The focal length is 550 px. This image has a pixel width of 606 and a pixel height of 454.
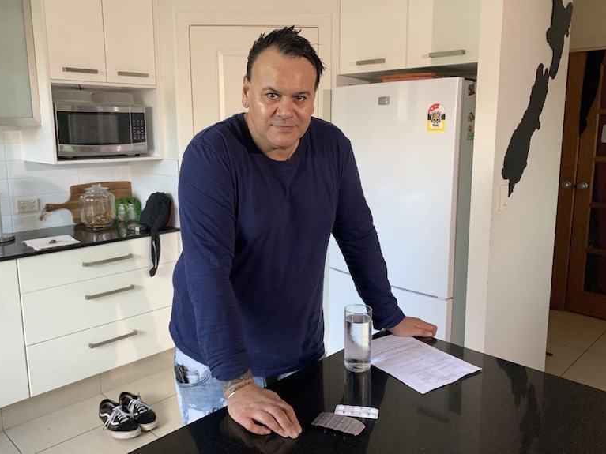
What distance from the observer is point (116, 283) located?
287 cm

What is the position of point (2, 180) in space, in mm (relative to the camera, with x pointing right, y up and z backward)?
(-1562, 243, -2911)

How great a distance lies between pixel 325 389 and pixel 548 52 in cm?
210

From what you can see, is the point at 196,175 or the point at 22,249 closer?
the point at 196,175

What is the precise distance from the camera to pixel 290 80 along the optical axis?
114 centimetres

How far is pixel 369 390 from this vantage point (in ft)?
3.72

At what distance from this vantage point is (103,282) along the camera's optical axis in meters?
2.82

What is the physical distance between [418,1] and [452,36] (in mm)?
251

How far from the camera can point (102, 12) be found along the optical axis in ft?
9.08

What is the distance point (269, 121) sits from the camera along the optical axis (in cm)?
116

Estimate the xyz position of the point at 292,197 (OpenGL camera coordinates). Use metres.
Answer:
(-0.02, 0.07, -1.26)

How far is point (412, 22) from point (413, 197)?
32.5 inches

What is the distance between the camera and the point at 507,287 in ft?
8.25

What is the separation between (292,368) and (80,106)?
205cm

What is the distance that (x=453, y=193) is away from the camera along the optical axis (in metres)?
2.37

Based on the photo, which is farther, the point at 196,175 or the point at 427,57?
the point at 427,57

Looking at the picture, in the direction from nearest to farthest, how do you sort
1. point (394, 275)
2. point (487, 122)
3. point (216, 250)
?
point (216, 250)
point (487, 122)
point (394, 275)

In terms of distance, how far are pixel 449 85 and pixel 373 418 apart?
1691 mm

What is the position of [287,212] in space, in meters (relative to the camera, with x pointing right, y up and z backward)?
(-0.04, 0.03, -1.25)

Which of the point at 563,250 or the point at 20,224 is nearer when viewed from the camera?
the point at 20,224

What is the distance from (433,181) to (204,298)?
1578 mm

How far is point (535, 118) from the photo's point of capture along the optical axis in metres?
2.49

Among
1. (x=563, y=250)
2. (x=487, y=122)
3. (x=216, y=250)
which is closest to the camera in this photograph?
(x=216, y=250)
